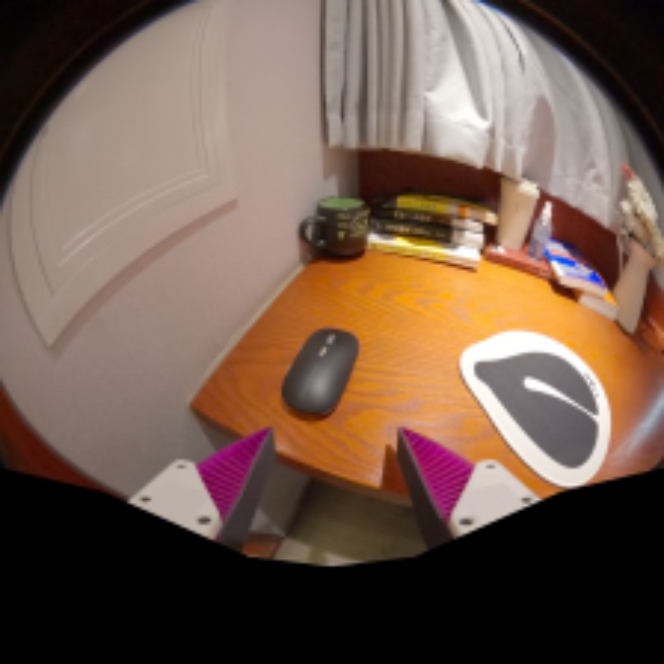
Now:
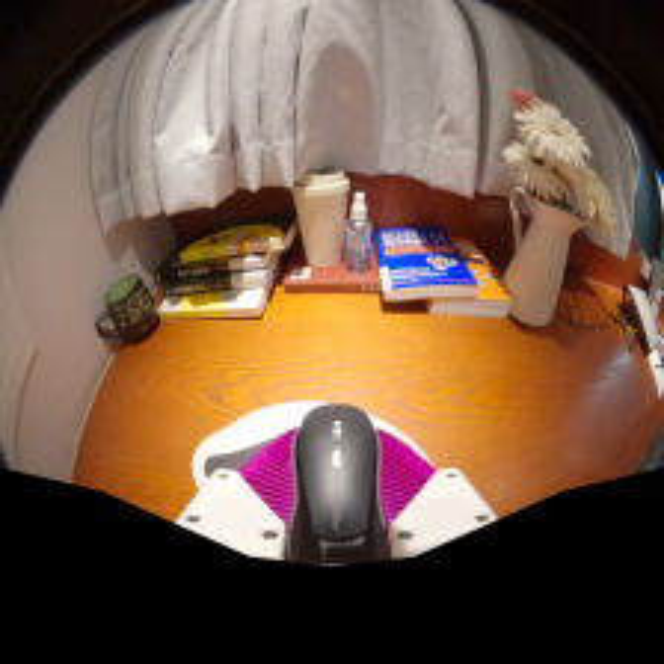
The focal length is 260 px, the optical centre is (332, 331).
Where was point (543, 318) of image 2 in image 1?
[632, 328]
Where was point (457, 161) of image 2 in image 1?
[601, 202]
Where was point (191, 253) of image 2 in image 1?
[409, 201]
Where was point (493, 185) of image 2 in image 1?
[611, 224]
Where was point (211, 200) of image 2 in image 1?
[480, 163]
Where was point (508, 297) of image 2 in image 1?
[617, 305]
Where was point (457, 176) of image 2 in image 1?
[601, 212]
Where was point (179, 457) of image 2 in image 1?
[438, 363]
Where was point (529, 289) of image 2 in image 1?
[627, 302]
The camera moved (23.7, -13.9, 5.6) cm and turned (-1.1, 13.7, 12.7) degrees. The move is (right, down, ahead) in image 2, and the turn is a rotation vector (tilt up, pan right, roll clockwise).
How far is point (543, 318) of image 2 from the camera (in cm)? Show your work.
Match in image 1: (632, 328)
Lens distortion: too large to triangulate
Estimated depth ~ 33.9 cm
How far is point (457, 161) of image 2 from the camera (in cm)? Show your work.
Match in image 1: (601, 202)
Lens distortion: too large to triangulate
Estimated depth ~ 26.3 cm
